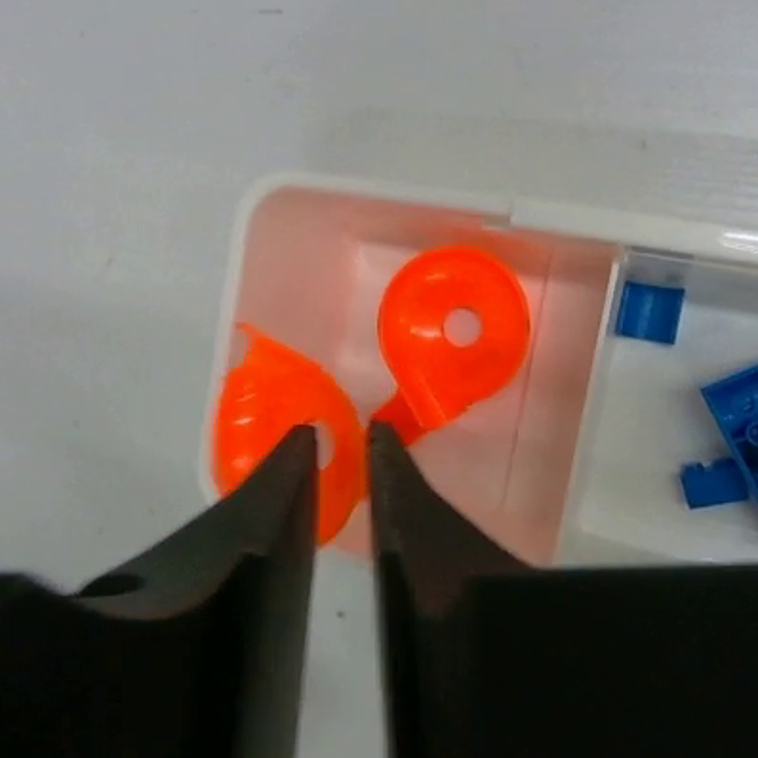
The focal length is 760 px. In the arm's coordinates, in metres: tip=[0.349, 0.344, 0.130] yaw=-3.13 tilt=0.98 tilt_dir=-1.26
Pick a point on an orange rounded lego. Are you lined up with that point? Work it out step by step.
Orange rounded lego: at (256, 433)
Going straight down, the gripper lands at: (468, 416)
Offset right in the image ≈ -0.032 m
Offset up in the image ≈ -0.001 m
Image right, in the arm's axes = (cos(yaw), sin(yaw)) = (cos(-3.13), sin(-3.13)) = (-1.000, -0.012)
Image up, in the arm's axes = (-sin(yaw), cos(yaw)) = (0.012, -1.000)
Move = offset right × image right + offset up × image up = -0.032 × (-1.000, -0.012) + (-0.001) × (0.012, -1.000) = (0.032, 0.001) m
Goal = tip + move = (0.349, 0.344) + (0.032, 0.001) = (0.381, 0.345) m
Distance to move = √(0.032² + 0.001²) = 0.032 m
Lined up (within 0.02 m)? 0.032 ≥ 0.02, so no
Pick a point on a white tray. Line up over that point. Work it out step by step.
White tray: at (557, 221)
Going straight down, the gripper lands at: (468, 416)
Offset right in the image ≈ 0.037 m
Offset up in the image ≈ 0.047 m
Image right, in the arm's axes = (cos(yaw), sin(yaw)) = (cos(-3.13), sin(-3.13)) = (-1.000, -0.012)
Image up, in the arm's axes = (-sin(yaw), cos(yaw)) = (0.012, -1.000)
Move = offset right × image right + offset up × image up = 0.037 × (-1.000, -0.012) + 0.047 × (0.012, -1.000) = (-0.036, -0.047) m
Goal = tip + move = (0.349, 0.344) + (-0.036, -0.047) = (0.313, 0.297) m
Distance to move = √((-0.036)² + (-0.047)²) = 0.059 m
Lined up before the move (within 0.02 m)? 0.059 ≥ 0.02, so no
